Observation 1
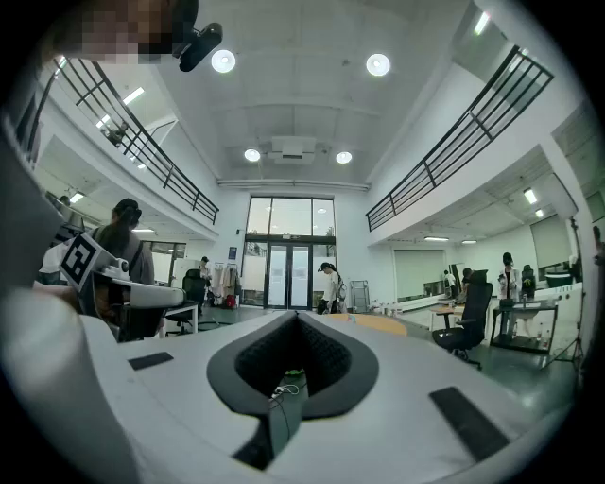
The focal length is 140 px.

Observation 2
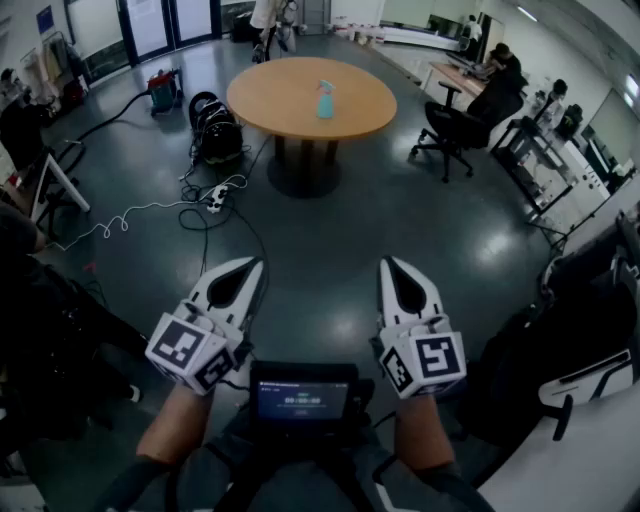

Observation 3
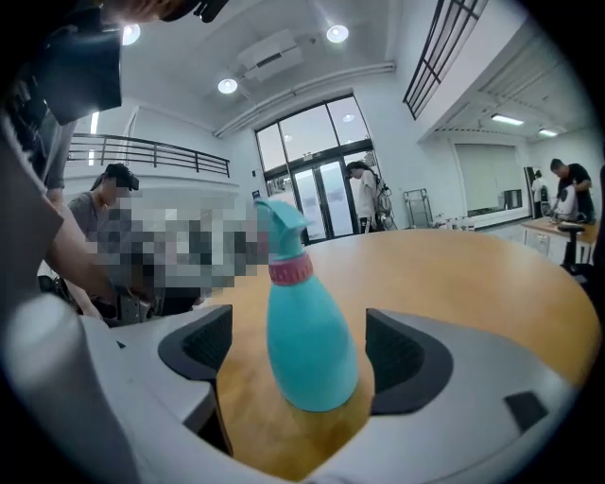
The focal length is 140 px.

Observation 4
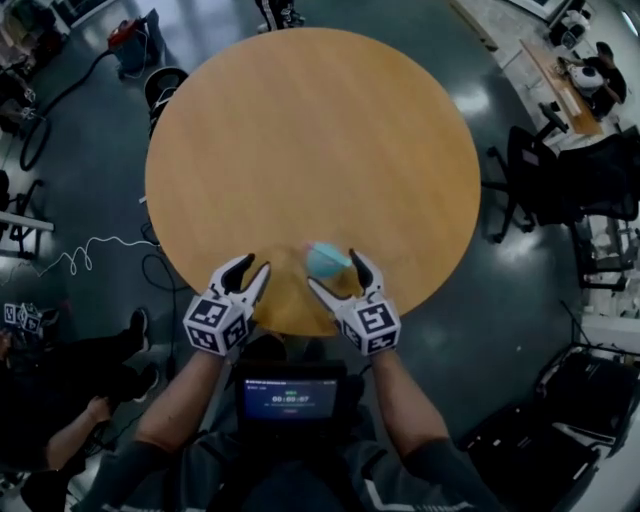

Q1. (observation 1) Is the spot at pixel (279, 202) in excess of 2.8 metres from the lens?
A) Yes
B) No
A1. A) Yes

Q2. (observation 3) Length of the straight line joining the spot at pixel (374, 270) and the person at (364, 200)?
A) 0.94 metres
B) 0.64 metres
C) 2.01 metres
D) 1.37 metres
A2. D) 1.37 metres

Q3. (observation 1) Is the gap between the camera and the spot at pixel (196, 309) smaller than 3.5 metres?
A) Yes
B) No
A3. A) Yes

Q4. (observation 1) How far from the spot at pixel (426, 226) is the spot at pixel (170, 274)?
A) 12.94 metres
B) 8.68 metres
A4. B) 8.68 metres

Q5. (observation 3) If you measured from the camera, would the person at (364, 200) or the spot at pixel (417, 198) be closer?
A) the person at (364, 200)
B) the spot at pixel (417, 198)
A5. A) the person at (364, 200)

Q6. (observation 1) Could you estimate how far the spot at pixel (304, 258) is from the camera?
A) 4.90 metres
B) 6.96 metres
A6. A) 4.90 metres

